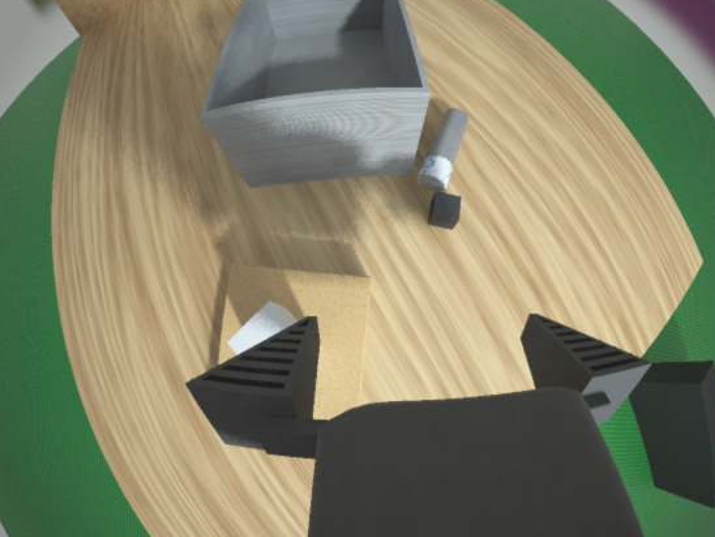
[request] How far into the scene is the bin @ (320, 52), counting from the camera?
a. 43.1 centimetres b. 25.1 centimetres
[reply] b
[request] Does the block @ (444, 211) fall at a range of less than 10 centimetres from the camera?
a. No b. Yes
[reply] a
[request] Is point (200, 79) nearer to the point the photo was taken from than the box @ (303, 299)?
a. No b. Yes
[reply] a
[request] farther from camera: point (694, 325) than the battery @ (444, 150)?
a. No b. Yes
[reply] b
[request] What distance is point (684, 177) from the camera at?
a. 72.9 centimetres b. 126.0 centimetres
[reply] b
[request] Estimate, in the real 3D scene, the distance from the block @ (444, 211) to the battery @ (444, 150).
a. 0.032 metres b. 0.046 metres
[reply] b
